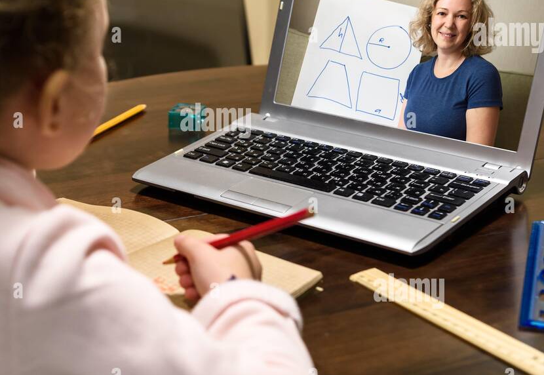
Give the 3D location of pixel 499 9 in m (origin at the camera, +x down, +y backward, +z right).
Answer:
(-0.22, -1.06, 0.28)

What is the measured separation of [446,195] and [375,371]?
0.33 m

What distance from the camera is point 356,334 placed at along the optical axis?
76 cm

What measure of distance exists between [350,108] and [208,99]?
32cm

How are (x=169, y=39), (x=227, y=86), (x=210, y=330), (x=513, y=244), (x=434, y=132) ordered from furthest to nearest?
(x=169, y=39)
(x=227, y=86)
(x=434, y=132)
(x=513, y=244)
(x=210, y=330)

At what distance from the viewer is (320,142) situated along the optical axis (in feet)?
3.74

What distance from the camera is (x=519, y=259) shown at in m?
0.90

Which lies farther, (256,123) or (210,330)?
(256,123)

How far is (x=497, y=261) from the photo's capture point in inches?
35.2

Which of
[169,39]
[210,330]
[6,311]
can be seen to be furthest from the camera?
[169,39]

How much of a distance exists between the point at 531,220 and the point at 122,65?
108 centimetres

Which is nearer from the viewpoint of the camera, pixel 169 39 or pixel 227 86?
pixel 227 86

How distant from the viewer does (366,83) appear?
1151 mm

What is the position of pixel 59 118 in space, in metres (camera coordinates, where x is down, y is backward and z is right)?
(-0.05, -0.62, -0.16)

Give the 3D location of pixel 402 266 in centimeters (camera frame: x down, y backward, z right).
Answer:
(8, -88, 13)

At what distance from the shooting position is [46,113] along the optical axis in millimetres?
603

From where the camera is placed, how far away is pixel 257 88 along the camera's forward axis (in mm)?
1481

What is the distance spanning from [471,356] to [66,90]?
1.32 ft

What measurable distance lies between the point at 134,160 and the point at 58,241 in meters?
0.60

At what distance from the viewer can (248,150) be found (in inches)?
44.0

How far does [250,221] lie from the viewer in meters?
0.98

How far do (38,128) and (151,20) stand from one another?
130 cm
